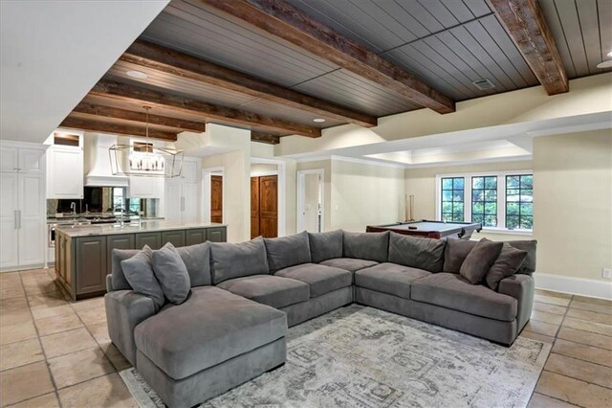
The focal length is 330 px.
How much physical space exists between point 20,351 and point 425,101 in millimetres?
5023

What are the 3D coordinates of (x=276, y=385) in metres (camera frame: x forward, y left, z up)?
(2.34, 0.21, -1.29)

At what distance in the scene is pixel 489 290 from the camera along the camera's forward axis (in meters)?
3.23

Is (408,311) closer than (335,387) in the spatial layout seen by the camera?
No

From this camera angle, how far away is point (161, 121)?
5707mm

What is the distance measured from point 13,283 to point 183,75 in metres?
4.46

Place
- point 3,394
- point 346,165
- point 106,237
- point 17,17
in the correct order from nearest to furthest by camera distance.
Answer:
point 17,17, point 3,394, point 106,237, point 346,165

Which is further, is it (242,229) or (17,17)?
(242,229)

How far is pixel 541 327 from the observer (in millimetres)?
3439

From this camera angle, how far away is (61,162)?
649 cm

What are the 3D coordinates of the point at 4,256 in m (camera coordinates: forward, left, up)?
(5.77, 5.29, -0.91)

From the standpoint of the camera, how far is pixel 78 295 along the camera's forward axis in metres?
4.29

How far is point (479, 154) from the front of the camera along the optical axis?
8.09 meters

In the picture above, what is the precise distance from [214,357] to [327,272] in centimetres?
196

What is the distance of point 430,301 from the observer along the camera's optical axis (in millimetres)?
3443

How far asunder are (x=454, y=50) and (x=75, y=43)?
125 inches

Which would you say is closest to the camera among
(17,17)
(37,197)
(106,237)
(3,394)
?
(17,17)

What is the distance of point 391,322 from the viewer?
3525 mm

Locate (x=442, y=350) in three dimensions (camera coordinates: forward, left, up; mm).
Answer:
(2898, -1199, -1283)

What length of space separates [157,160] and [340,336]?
11.7 feet

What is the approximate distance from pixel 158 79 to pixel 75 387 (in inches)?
126

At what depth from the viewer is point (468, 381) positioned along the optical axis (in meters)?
2.41

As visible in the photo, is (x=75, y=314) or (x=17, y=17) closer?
(x=17, y=17)
